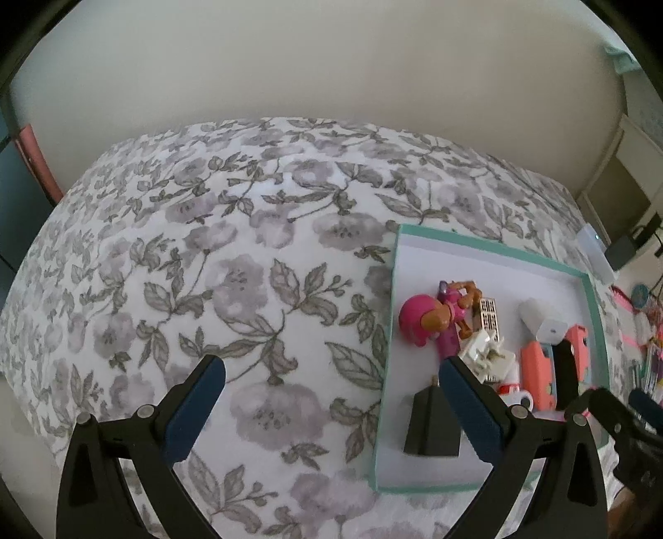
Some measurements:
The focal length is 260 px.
In this photo, does the surface at (221, 270) lie less than 40 centimetres from the point the shot was taken from? Yes.
depth of the surface at (362, 234)
(Unit: cm) No need to be exact. Spell it out. Twenty-six centimetres.
How far does the camera sit from the surface at (255, 430) in cm? No need to be exact. Spell it out. Seventeen centimetres.
